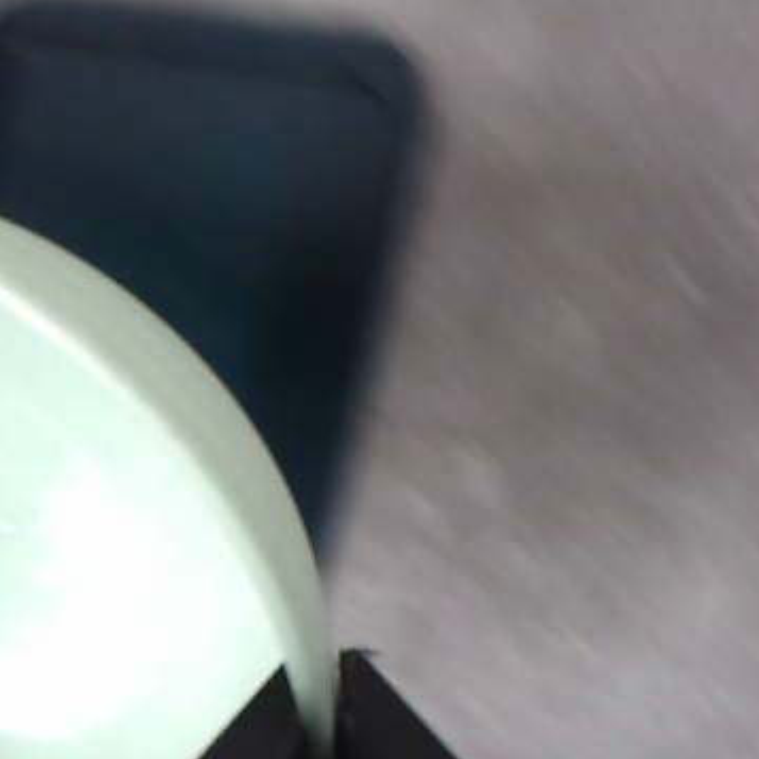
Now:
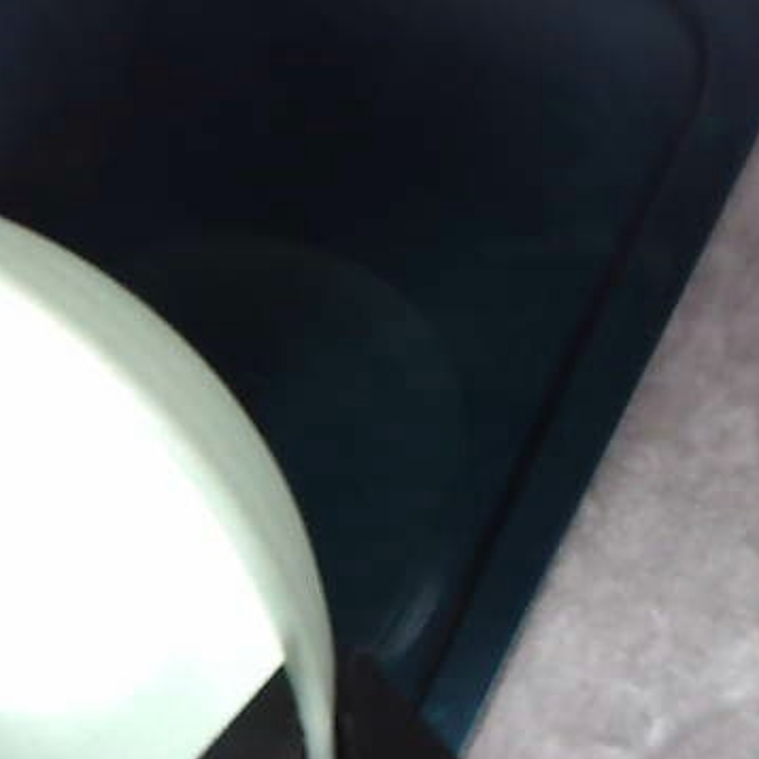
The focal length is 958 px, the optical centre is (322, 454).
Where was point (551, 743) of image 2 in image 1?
[386, 555]
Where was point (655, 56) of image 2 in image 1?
[388, 144]
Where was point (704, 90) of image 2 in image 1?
[415, 156]
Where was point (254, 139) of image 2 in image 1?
[182, 220]
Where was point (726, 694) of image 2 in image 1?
[485, 501]
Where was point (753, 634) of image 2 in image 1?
[494, 459]
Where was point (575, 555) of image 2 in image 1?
[385, 430]
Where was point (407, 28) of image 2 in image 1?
[260, 151]
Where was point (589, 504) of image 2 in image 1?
[390, 397]
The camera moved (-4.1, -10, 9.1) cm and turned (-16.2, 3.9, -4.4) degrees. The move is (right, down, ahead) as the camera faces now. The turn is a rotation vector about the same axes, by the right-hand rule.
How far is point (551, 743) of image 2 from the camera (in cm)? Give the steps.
Match in image 1: (386, 555)
Lens distortion: small
Without the rotation = (386, 555) rotated by (16.2, -3.9, 4.4) degrees = (323, 284)
Shift in y = 284 - 743 = -459 px
Pixels from centre = 284 - 454 = -170 px
Depth = (focal length × move down - pixels from centre × move ahead) / shift = (958 × (-10) - (-170) × 9.1) / (-459) = (-9580 - (-1547)) / (-459) = -8033 / (-459) = 17.5 cm
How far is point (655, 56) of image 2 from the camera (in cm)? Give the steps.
Match in image 1: (388, 144)
Lens distortion: small
Without the rotation = (388, 144) rotated by (16.2, -3.9, 4.4) degrees = (366, -189)
Shift in x = 366 - 655 = -289 px
Pixels from centre = 366 - 322 = 44 px
Depth = (focal length × move right - pixels from centre × move ahead) / shift = (958 × (-4.1) - 44 × 9.1) / (-289) = (-3927.8 - 400.4) / (-289) = -4328.2 / (-289) = 15.0 cm
